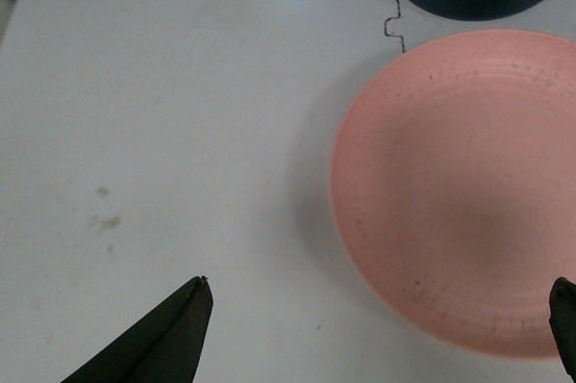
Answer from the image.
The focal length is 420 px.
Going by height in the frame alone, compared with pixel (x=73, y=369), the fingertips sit higher.
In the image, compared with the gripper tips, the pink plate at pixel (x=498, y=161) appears higher.
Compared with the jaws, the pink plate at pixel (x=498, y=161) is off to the right.
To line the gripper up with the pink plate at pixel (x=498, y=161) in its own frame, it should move 11.0 centimeters to the right and 5.9 centimeters down.
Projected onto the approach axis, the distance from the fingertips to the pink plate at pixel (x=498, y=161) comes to 19.0 centimeters.
